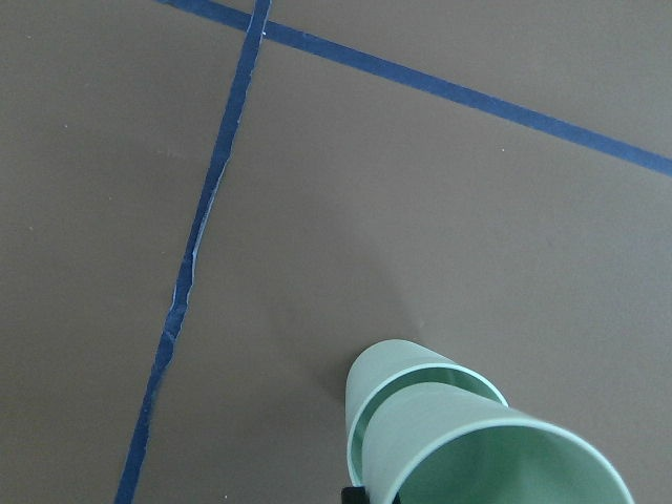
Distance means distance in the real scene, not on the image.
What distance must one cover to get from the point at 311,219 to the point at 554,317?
157 millimetres

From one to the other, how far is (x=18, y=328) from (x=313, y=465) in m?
0.182

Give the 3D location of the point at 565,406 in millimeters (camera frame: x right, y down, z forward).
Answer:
(140, 94, 298)

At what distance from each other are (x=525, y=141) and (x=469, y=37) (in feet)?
0.220

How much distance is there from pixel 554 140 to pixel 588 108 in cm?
2.7

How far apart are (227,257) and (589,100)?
0.229 m

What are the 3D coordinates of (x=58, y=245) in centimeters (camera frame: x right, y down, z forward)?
(-15.1, -0.5, 26.5)

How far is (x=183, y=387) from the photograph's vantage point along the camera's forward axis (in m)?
0.275

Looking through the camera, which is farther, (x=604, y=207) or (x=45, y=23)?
(x=604, y=207)

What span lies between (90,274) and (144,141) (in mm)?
79

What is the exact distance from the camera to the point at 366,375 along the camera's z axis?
238mm

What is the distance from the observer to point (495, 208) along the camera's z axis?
0.284 m

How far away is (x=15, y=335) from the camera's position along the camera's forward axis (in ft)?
0.871

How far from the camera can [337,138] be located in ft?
0.897

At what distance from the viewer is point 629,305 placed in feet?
0.972

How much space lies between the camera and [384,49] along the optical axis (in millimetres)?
272

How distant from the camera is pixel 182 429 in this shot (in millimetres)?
276

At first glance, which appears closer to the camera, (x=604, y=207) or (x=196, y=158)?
(x=196, y=158)

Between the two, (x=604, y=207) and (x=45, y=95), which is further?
(x=604, y=207)

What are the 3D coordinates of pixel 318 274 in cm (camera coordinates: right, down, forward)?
(-1.0, 1.2, 27.8)

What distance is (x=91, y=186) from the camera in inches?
10.39
